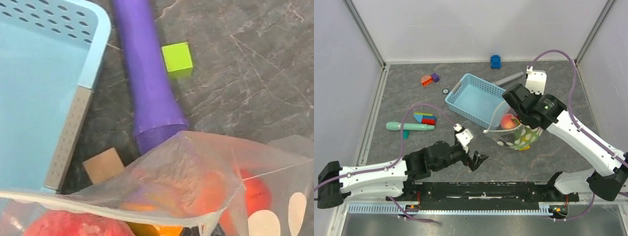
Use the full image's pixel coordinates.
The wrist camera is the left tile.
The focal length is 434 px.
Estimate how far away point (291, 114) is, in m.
0.427
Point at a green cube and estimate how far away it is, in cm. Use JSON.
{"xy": [176, 59], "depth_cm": 39.2}
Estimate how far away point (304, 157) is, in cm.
42.2
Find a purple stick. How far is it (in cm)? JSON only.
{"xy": [141, 51], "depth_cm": 37.9}
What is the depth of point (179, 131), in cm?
37.2
